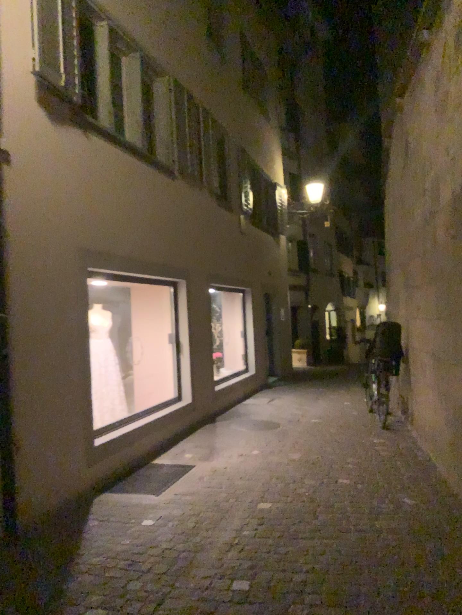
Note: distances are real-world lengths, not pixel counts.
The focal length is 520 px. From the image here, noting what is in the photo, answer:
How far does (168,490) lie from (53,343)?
1.62m

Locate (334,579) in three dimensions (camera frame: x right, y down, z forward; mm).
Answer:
(584, 1556, 2883)

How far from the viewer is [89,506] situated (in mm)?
4191

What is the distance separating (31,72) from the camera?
4168mm

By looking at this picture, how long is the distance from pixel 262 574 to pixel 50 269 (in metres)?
2.89

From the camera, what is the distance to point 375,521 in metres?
3.56

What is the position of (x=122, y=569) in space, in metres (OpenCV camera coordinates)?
(-0.66, 1.66, 3.18)

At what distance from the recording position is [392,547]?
3.18 metres

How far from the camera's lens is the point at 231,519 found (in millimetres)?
3834

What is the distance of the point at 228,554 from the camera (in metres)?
3.28

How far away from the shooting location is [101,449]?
495 centimetres

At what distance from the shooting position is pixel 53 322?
4402 mm

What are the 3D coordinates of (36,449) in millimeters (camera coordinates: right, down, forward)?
(-1528, 1172, 4070)

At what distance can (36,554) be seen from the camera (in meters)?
3.39

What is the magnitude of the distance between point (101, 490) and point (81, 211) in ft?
8.38

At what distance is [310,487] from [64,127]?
385cm
